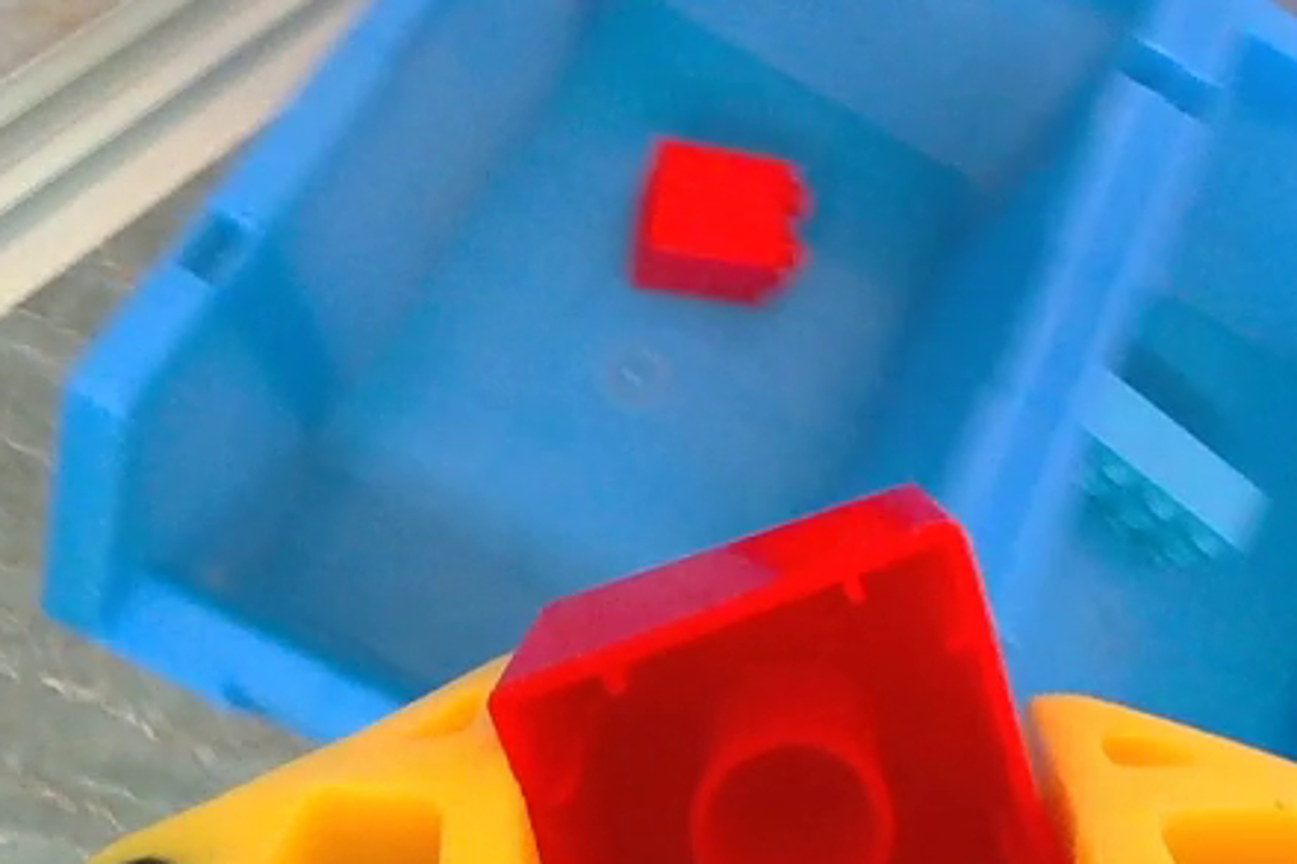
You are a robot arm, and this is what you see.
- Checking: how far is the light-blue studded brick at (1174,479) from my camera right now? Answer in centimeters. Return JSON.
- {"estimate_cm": 31.6}
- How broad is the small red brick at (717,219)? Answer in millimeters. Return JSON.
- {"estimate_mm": 44}
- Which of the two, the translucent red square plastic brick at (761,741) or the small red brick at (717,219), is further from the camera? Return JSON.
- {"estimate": "small red brick"}
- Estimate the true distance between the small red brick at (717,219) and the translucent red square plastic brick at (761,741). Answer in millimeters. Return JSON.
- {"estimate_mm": 241}
